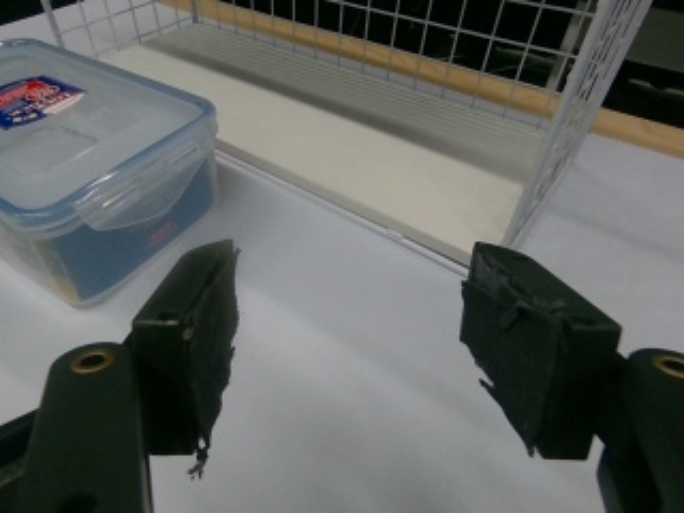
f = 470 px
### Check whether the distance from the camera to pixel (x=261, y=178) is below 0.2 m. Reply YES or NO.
NO

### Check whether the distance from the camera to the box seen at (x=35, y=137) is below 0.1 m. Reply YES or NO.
NO

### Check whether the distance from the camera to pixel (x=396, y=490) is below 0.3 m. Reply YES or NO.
YES

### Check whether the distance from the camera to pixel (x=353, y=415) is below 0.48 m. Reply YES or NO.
YES

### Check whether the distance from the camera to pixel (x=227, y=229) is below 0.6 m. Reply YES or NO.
YES

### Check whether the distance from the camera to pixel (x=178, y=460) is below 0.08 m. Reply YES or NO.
NO

